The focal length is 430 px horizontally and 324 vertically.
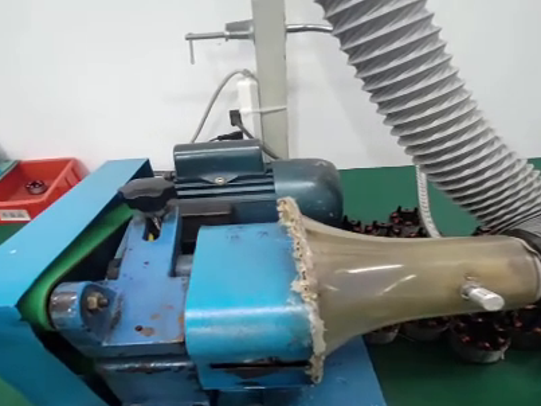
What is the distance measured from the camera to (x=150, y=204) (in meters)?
0.328

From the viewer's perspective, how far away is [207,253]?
0.979 ft

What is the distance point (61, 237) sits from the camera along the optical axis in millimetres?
279

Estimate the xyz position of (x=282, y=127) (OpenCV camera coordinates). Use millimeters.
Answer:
(13, -150, 680)

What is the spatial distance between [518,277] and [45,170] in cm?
79.4

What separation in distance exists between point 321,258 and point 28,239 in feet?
0.655

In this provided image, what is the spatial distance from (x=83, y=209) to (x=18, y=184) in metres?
0.564

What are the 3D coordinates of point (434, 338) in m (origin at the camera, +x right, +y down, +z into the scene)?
(0.161, 0.178, 0.423)

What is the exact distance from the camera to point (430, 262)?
0.295m

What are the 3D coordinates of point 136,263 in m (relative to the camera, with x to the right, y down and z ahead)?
(-0.100, 0.060, 0.305)

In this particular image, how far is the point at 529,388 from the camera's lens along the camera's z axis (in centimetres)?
39.2

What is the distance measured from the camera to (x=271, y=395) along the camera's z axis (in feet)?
1.062

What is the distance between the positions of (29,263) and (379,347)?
1.152 feet

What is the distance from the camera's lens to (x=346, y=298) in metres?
0.275

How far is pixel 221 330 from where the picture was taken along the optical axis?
23.4 cm

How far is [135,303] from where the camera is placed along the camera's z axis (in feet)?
0.882
